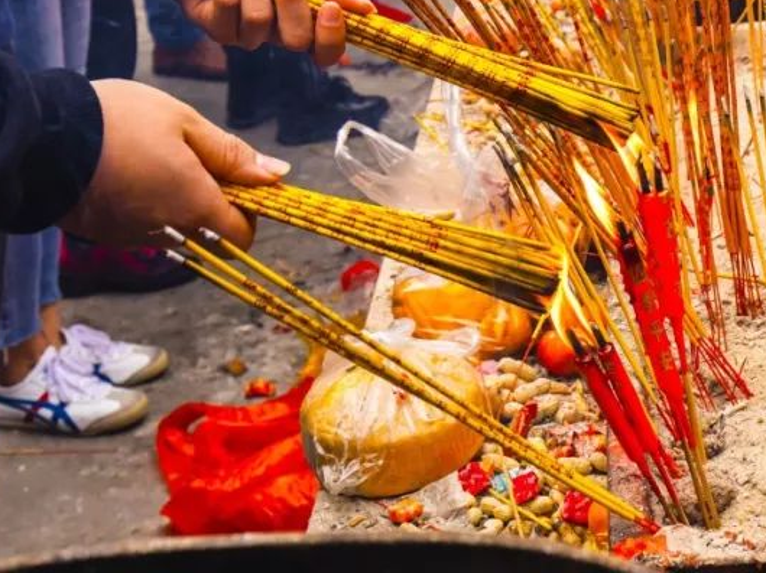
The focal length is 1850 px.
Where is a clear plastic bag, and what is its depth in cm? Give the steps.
Pixel: (390, 419)
Endpoints: (312, 469), (476, 365)
Size in the image = sqrt((476 - 312)^2 + (469 - 365)^2) = 194 px
Physical size ≈ 18.2 cm
Depth = focal length * physical size / size in the image = 1850 * 18.2 / 194 = 173.6 cm
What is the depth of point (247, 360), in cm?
259.7
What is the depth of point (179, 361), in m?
2.589
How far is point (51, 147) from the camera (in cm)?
141.1
